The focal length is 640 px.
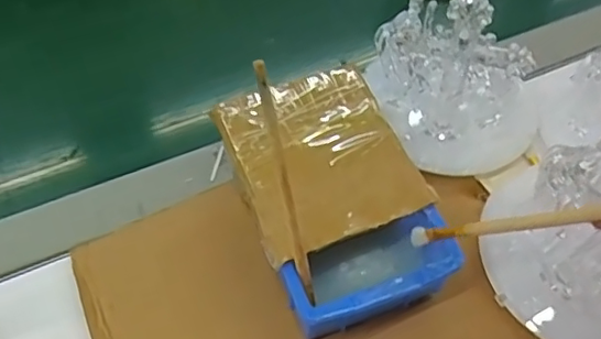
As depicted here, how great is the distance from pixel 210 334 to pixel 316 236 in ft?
0.298

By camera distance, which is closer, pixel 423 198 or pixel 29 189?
pixel 423 198

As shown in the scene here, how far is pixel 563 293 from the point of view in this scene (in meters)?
0.376

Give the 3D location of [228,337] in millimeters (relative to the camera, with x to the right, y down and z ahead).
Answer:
(-42, 99, 373)

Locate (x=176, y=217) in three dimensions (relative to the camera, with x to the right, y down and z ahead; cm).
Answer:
(-8.2, 3.2, 41.9)

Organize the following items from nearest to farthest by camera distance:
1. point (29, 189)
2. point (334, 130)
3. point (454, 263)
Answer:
point (454, 263), point (334, 130), point (29, 189)

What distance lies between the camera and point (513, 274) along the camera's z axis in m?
0.394

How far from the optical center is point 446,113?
433 millimetres

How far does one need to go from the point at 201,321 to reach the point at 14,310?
0.108 m

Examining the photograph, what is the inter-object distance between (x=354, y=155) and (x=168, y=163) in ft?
0.470

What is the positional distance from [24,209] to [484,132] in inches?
12.72

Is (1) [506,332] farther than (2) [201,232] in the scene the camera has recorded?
No

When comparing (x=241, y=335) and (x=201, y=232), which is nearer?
(x=241, y=335)

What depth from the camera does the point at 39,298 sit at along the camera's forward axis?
1.231ft

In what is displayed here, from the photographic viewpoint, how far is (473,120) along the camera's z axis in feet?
1.491

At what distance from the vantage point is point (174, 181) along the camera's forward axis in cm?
43.5

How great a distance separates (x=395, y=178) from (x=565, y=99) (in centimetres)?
18.2

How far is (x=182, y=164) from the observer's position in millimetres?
443

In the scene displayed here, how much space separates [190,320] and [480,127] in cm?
24.0

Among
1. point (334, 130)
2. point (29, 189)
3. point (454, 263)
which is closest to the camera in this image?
point (454, 263)

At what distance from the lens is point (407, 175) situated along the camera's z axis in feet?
1.220

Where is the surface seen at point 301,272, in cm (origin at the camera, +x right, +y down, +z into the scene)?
(0.0, 5.5, 33.6)

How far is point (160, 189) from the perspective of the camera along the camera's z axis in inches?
16.97
